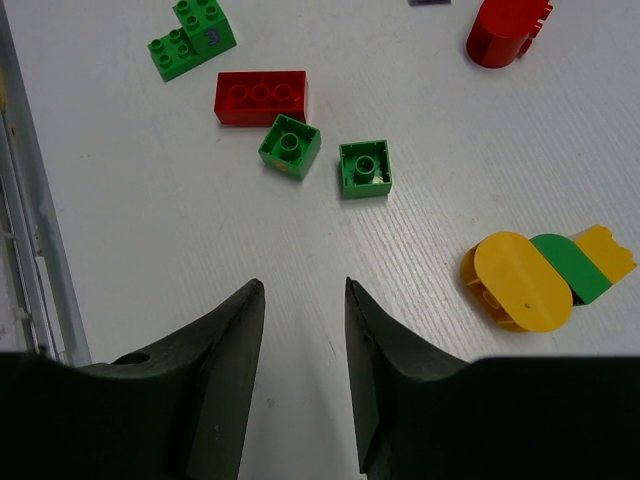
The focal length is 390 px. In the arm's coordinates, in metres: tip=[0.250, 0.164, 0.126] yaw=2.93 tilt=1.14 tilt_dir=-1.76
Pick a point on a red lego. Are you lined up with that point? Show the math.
Red lego: pixel (250, 97)
Going straight down, the gripper lands at: (320, 314)
Error right in the picture ≈ -0.050 m
Error up in the picture ≈ 0.151 m
Picture right, in the arm's axes = (cos(yaw), sin(yaw)) = (cos(2.93), sin(2.93)) = (-0.978, 0.210)
Picture up, in the arm's axes = (-sin(yaw), cos(yaw)) = (-0.210, -0.978)
Move = error right × picture right + error up × picture up = -0.050 × (-0.978, 0.210) + 0.151 × (-0.210, -0.978) = (0.017, -0.158) m
Goal = tip + move = (0.250, 0.164) + (0.017, -0.158) = (0.267, 0.006) m
Length of the move = √(0.017² + (-0.158)²) = 0.159 m
Lined up (within 0.02 m)? 0.159 ≥ 0.02, so no
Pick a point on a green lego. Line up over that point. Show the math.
Green lego: pixel (290, 147)
Going straight down, the gripper lands at: (320, 314)
Error right in the picture ≈ -0.021 m
Error up in the picture ≈ 0.116 m
Picture right, in the arm's axes = (cos(yaw), sin(yaw)) = (cos(2.93), sin(2.93)) = (-0.978, 0.210)
Picture up, in the arm's axes = (-sin(yaw), cos(yaw)) = (-0.210, -0.978)
Move = error right × picture right + error up × picture up = -0.021 × (-0.978, 0.210) + 0.116 × (-0.210, -0.978) = (-0.004, -0.118) m
Goal = tip + move = (0.250, 0.164) + (-0.004, -0.118) = (0.246, 0.046) m
Length of the move = √((-0.004)² + (-0.118)²) = 0.118 m
Lined up already (within 0.02 m)? 0.118 ≥ 0.02, so no
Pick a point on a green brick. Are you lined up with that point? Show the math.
Green brick: pixel (365, 167)
Going straight down, the gripper lands at: (320, 314)
Error right in the picture ≈ 0.032 m
Error up in the picture ≈ 0.099 m
Picture right, in the arm's axes = (cos(yaw), sin(yaw)) = (cos(2.93), sin(2.93)) = (-0.978, 0.210)
Picture up, in the arm's axes = (-sin(yaw), cos(yaw)) = (-0.210, -0.978)
Move = error right × picture right + error up × picture up = 0.032 × (-0.978, 0.210) + 0.099 × (-0.210, -0.978) = (-0.052, -0.090) m
Goal = tip + move = (0.250, 0.164) + (-0.052, -0.090) = (0.198, 0.074) m
Length of the move = √((-0.052)² + (-0.090)²) = 0.104 m
Lined up (within 0.02 m)? 0.104 ≥ 0.02, so no
